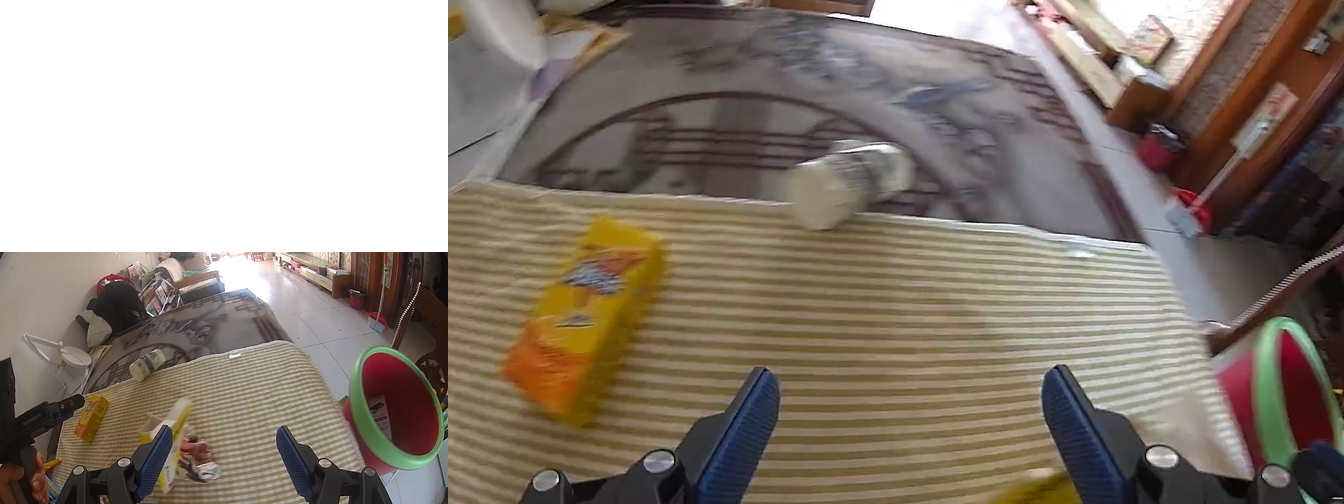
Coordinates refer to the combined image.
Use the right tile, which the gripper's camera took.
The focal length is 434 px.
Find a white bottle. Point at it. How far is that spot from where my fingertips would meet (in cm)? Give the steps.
Where the fingertips would meet: pixel (911, 372), depth ≈ 13.1 cm
White bottle: pixel (846, 182), depth ≈ 30.7 cm
Ahead = object depth − fingertip depth = 30.7 − 13.1 = 17.6 cm
Right of the fingertips ≈ -4.7 cm
Down from the fingertips ≈ -9.1 cm
Straight-line distance = √(ahead² + right² + down²) = √(17.6² + (-4.7)² + (-9.1)²) = 20.4 cm
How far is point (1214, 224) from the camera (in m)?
2.001
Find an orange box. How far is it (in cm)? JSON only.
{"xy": [580, 325], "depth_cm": 19.1}
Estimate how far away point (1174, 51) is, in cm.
220.2
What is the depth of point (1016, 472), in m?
0.258
